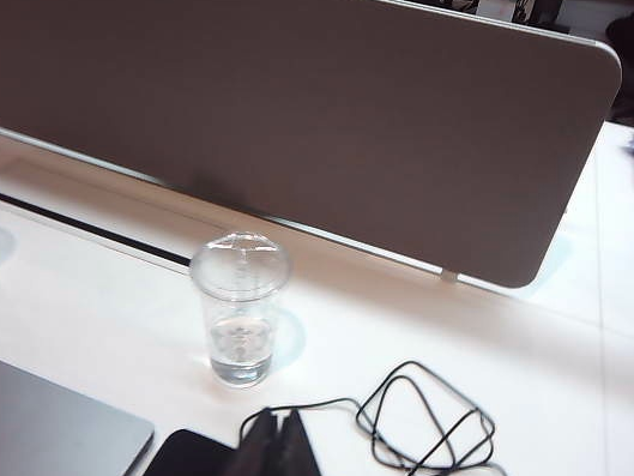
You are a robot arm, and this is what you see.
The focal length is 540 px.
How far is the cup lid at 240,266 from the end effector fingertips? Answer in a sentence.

The straight-line distance between the gripper tips and the cup lid at 240,266 is 16.7 in.

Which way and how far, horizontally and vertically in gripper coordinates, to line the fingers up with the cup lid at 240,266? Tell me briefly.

Shift 3.4 in to the left and 8.8 in down.

